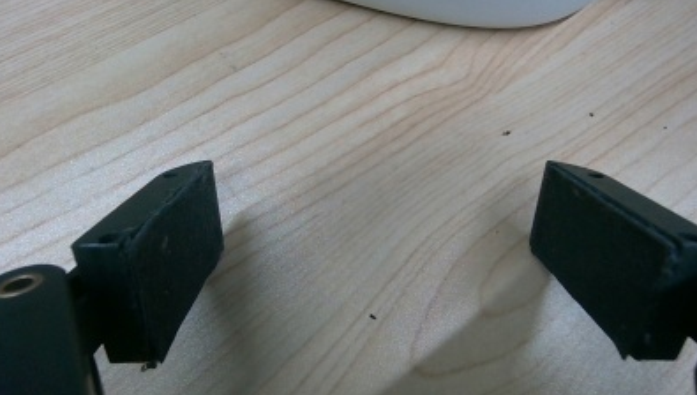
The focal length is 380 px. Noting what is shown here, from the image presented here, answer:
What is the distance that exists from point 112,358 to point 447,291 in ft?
0.238

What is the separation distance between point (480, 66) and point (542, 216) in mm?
60

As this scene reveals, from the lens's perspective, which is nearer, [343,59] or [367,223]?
[367,223]

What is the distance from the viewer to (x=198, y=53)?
0.415 ft

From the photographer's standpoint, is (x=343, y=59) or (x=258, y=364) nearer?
(x=258, y=364)

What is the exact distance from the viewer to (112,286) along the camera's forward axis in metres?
0.062

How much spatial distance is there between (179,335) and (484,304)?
75 millimetres

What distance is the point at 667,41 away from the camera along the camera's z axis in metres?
0.131

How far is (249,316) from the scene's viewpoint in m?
0.094

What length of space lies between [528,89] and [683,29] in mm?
66

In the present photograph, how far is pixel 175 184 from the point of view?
8.0 centimetres

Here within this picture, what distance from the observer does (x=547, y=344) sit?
0.091 metres

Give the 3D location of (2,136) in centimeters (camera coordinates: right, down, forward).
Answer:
(-10.3, -1.8, 11.3)

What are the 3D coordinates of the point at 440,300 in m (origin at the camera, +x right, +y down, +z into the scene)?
(0.023, 0.026, 0.096)

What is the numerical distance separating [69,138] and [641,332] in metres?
0.146

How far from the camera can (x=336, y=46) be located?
0.128 m

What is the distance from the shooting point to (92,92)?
120 mm

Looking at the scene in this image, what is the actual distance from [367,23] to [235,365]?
11.4 cm

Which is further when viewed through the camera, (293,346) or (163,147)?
(163,147)

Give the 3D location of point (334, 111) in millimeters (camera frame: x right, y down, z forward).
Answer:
(-4, -26, 118)

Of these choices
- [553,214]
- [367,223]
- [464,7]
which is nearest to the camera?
[553,214]

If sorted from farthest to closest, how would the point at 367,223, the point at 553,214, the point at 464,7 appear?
the point at 464,7 > the point at 367,223 > the point at 553,214

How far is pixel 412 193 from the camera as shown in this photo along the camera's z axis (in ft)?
0.353
